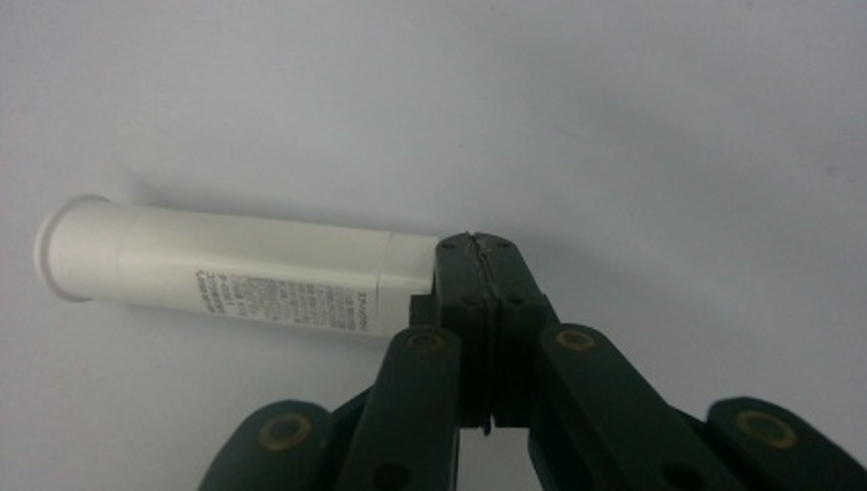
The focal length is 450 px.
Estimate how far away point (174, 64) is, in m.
0.119
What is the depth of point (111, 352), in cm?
12.4
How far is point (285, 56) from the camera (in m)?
0.116
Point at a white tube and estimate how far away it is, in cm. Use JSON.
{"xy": [293, 273], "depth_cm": 8.9}
